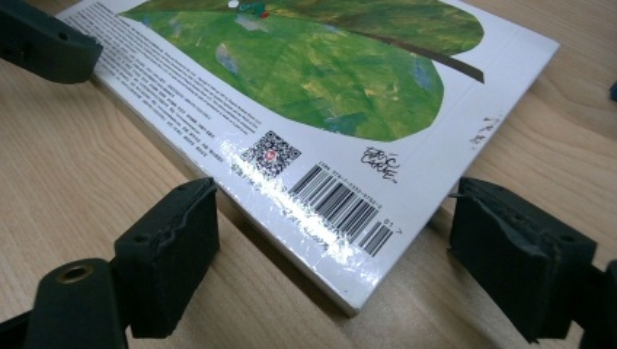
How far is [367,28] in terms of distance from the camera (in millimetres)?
132

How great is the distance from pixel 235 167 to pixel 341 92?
4.3cm

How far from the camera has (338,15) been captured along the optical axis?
144 mm

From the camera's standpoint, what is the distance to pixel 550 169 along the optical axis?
117mm

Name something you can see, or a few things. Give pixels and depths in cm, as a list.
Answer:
- barcode (347, 208): 8.5 cm

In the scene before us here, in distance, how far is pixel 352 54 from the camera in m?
0.117

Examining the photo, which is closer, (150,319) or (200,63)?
(150,319)

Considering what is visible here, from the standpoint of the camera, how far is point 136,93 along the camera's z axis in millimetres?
128

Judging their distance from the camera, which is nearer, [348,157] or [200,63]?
[348,157]

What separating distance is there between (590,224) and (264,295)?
0.112m

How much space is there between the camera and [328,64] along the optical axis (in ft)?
0.378

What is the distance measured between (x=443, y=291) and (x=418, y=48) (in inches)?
3.70

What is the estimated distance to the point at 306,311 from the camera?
97 mm

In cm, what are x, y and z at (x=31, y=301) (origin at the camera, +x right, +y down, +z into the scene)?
(-8.7, 4.0, 9.9)

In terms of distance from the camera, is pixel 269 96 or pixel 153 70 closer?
pixel 269 96

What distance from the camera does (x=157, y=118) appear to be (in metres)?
0.122

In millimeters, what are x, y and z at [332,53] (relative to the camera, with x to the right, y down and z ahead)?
(9, -46, 119)

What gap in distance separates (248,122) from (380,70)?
50mm
